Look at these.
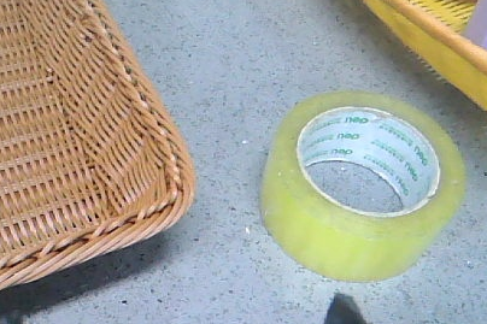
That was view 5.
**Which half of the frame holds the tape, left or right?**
right

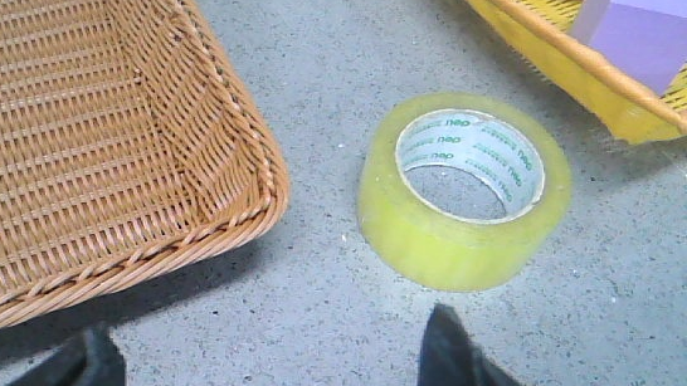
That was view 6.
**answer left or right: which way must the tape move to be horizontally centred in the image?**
left

